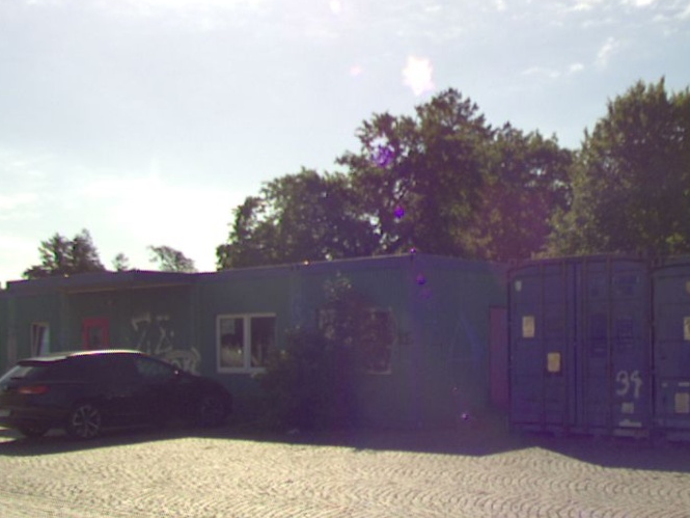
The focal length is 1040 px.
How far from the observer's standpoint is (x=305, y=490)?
1083 cm

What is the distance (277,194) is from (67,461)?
3603 cm

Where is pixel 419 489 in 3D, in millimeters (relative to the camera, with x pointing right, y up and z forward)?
(779, -2305, 10503)

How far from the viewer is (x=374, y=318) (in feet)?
63.8

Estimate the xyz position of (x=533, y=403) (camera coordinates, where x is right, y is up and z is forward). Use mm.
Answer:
(2886, -2141, 15518)

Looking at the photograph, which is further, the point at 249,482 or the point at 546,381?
the point at 546,381

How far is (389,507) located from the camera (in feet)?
31.3

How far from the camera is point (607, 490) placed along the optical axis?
32.9 ft

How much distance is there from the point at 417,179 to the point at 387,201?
3.32 metres

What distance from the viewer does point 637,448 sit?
13.8 meters

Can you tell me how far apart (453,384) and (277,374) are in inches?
126

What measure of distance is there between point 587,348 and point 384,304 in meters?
4.52

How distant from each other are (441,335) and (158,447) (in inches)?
210

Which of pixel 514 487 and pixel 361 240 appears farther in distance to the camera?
pixel 361 240

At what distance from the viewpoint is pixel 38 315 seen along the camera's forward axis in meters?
26.1

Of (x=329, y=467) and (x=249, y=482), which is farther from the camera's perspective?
(x=329, y=467)

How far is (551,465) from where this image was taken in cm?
1218

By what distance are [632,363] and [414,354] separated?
4435 millimetres

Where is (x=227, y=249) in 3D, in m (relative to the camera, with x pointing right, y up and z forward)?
(-5.68, 0.41, 51.67)

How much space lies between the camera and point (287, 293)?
20003 mm

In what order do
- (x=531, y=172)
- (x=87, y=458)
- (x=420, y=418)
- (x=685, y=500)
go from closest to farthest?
(x=685, y=500) → (x=87, y=458) → (x=420, y=418) → (x=531, y=172)

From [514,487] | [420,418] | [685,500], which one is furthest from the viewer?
[420,418]

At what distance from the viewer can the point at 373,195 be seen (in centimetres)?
4904
